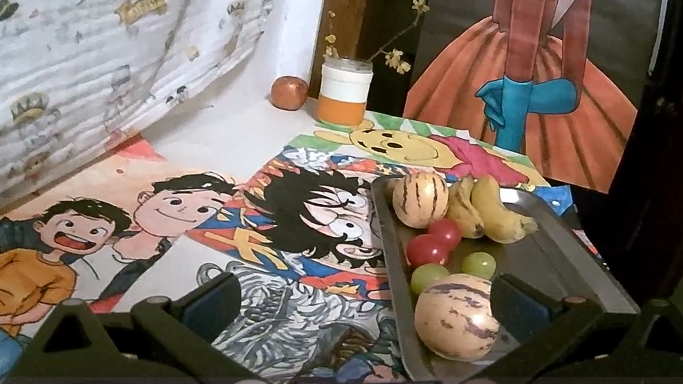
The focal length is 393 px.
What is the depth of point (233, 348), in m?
0.180
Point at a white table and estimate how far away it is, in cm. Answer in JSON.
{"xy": [235, 128], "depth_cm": 51.7}
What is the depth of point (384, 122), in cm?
67.7
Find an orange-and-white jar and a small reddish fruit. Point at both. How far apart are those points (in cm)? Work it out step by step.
Orange-and-white jar: pixel (344, 90), depth ≈ 59.8 cm
Small reddish fruit: pixel (288, 90), depth ≈ 63.9 cm
Gap across the image ≈ 9.7 cm
Depth gap = 63.9 - 59.8 = 4.1 cm
Distance = √(gap across the image² + depth gap²) = √(9.7² + 4.1²) = 10.5 cm
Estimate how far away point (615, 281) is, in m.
0.279
